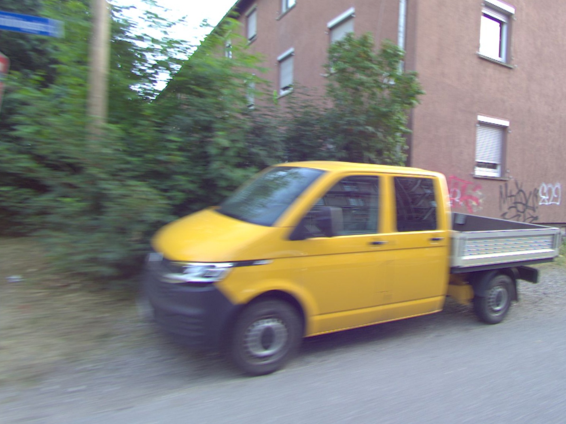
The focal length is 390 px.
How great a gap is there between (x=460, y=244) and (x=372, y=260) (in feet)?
4.23

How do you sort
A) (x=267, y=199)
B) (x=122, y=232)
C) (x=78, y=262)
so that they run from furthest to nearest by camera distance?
(x=122, y=232) > (x=78, y=262) > (x=267, y=199)

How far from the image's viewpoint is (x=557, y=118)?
1055 cm

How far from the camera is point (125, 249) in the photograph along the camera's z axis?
4.91 m

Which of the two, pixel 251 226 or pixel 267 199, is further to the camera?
pixel 267 199

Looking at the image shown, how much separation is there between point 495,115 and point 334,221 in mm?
7868

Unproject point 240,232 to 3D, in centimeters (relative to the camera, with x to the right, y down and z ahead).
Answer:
(-36, 17, 340)

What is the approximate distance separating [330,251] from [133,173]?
3475 millimetres

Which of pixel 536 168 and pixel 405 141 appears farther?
pixel 536 168

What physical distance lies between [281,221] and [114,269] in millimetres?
2995

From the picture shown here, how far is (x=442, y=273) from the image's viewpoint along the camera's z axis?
4.49m

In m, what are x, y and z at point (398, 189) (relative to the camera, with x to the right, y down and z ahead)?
(1.26, -0.23, 4.15)

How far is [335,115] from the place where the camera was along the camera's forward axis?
7.52 metres

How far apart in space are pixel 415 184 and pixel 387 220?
1.94 ft

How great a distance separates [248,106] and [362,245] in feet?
14.1

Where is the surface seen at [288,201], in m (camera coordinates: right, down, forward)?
(0.05, -0.09, 3.67)

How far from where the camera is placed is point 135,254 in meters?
5.40

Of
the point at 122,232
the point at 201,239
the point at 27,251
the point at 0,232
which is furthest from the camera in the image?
the point at 0,232

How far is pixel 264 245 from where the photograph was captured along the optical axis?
3.43m

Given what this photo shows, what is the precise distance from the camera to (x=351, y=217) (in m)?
4.25

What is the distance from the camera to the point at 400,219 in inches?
186

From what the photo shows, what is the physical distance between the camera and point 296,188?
3613mm

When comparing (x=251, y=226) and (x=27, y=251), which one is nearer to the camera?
(x=251, y=226)
